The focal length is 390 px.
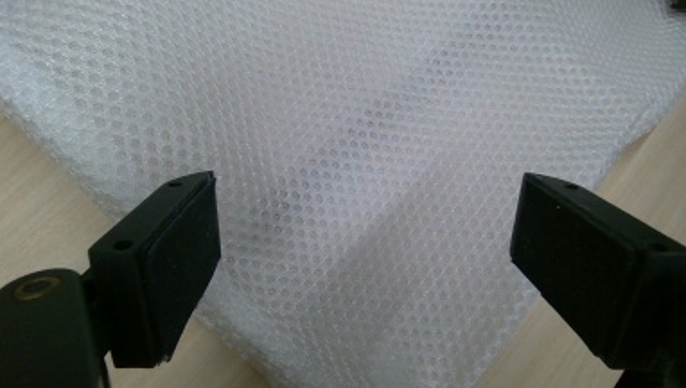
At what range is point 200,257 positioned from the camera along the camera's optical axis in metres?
0.09

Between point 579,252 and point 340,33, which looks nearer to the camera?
point 579,252

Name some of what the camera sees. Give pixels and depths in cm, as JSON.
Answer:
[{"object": "cloth", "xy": [363, 114], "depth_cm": 14.5}]

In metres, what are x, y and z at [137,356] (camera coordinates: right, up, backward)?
(-0.037, -0.030, -0.070)

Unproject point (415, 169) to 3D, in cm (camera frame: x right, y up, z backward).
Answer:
(2.6, 0.9, -14.2)

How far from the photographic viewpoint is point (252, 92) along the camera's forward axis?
5.70 inches

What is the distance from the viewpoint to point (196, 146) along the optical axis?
0.13 meters

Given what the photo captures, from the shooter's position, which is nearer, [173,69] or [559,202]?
[559,202]

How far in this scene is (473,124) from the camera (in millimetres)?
154

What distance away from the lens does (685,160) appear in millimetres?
170

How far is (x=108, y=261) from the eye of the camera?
0.07 m

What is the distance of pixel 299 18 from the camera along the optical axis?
15.3 centimetres

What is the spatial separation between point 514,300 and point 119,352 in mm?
123

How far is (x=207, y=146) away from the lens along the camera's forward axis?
0.424 ft

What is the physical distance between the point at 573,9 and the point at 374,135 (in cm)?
11.6

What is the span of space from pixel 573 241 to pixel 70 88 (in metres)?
0.16

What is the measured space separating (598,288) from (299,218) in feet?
0.27

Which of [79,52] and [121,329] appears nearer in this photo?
[121,329]
